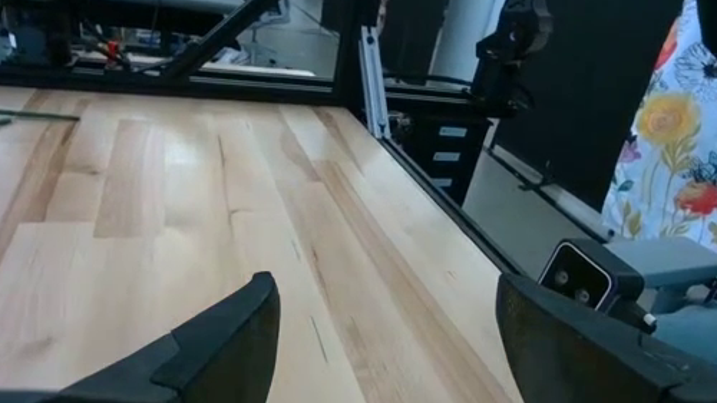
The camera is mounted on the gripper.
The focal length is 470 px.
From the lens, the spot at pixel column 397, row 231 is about 36.8cm away.
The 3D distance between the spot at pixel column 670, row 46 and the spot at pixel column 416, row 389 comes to 221.6cm.
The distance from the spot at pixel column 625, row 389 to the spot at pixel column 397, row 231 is 30.3cm.
